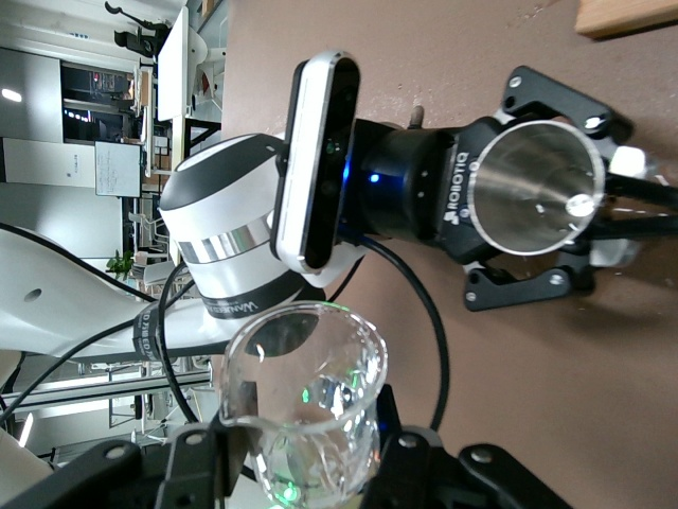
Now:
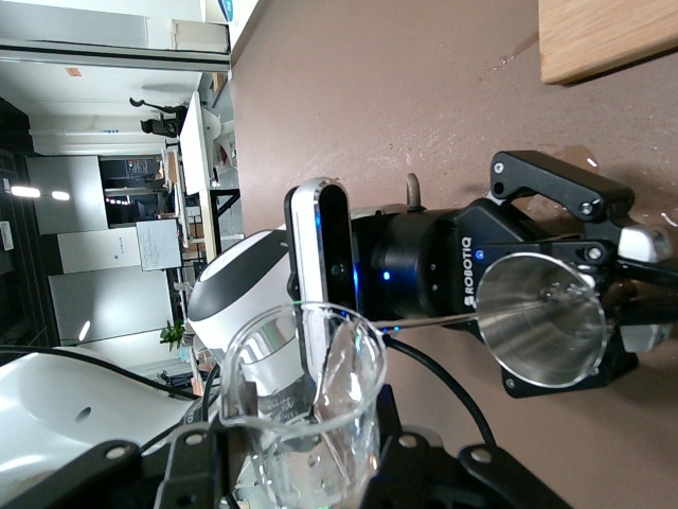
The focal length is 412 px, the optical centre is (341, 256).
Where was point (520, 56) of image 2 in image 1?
[556, 5]
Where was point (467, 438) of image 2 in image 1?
[424, 370]
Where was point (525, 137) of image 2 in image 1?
hidden
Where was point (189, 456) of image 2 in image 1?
on the gripper
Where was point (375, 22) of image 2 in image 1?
out of view
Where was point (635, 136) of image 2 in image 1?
[651, 96]
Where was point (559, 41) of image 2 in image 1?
out of view
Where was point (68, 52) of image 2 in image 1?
out of view
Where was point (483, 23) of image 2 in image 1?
out of view
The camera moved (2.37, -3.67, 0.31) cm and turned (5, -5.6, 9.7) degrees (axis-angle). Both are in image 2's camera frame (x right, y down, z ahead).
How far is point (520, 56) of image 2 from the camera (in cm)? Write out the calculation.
Match in image 1: (556, 5)
Lens distortion: small
Without the rotation = (556, 5) rotated by (-5, 5.6, -9.7) degrees = (553, 5)
Parallax in y = 5 - 56 = -51 px
Pixels from centre = 5 - 256 = -251 px
Depth = (focal length × move down - pixels from centre × move ahead) / parallax = (412 × (-3.67) - (-251) × 0.31) / (-51) = (-1512.04 - (-77.81)) / (-51) = -1434.23 / (-51) = 28.1 cm
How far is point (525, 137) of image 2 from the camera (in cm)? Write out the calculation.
Match in image 1: hidden, so can't triangulate
Depth ≈ 28.2 cm
